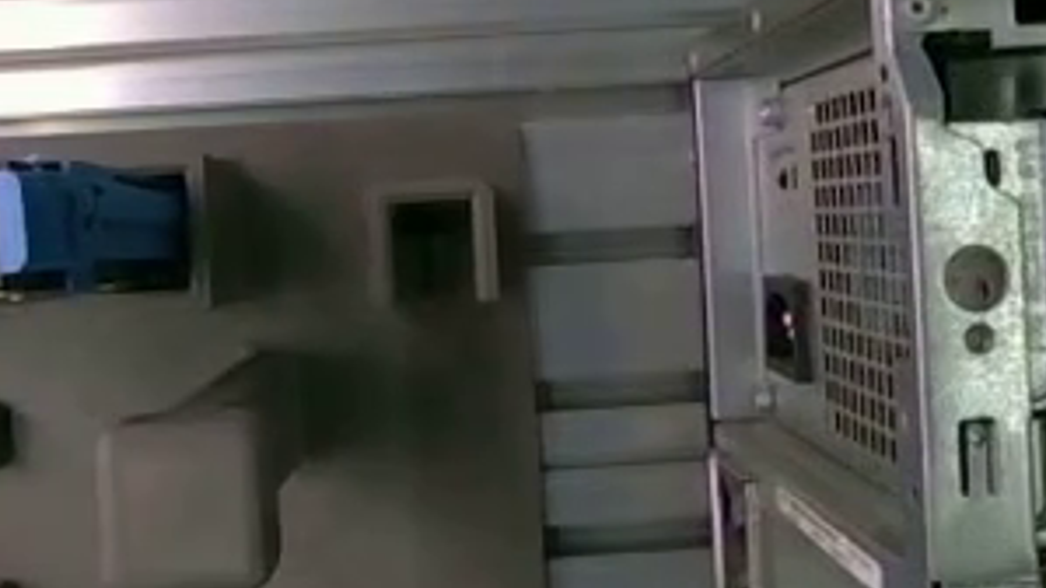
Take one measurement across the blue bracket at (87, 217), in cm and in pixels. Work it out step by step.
Actual size ≈ 2.3 cm
Edge pixels: (87, 166), (87, 288)
Size in pixels = 288 − 166 = 122 px
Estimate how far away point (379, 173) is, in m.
0.376
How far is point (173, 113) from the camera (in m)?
0.381
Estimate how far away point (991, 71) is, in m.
0.212
